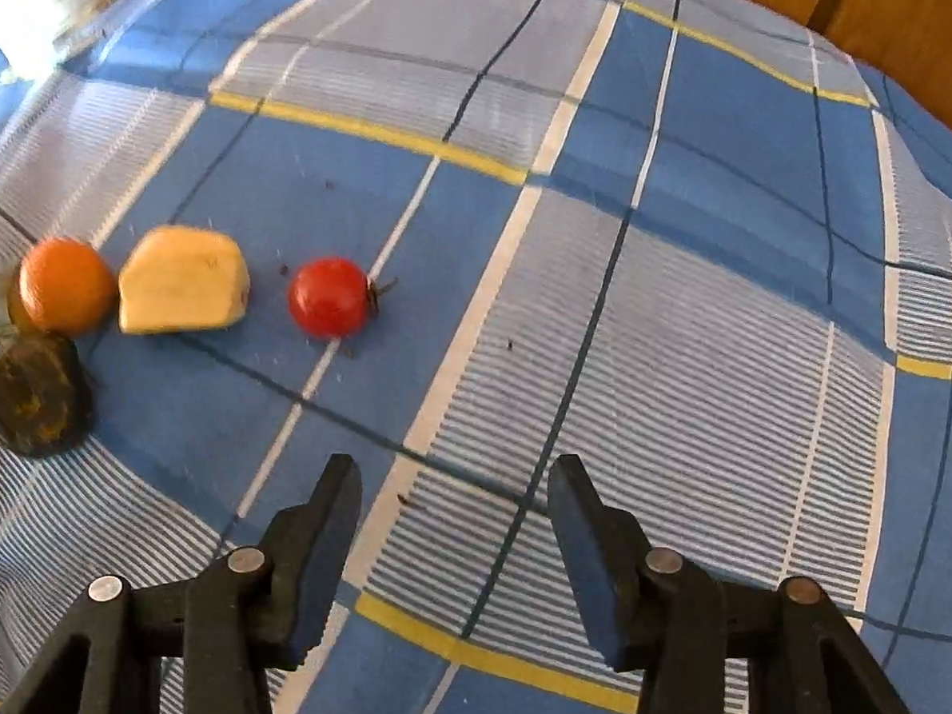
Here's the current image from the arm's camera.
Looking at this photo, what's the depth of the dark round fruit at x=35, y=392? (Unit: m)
~0.127m

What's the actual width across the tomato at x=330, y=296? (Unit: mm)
~29mm

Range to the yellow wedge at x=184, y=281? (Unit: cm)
~14.6cm

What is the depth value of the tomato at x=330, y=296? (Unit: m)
~0.146m

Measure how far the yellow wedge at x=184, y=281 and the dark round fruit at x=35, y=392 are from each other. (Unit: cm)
~7.3cm

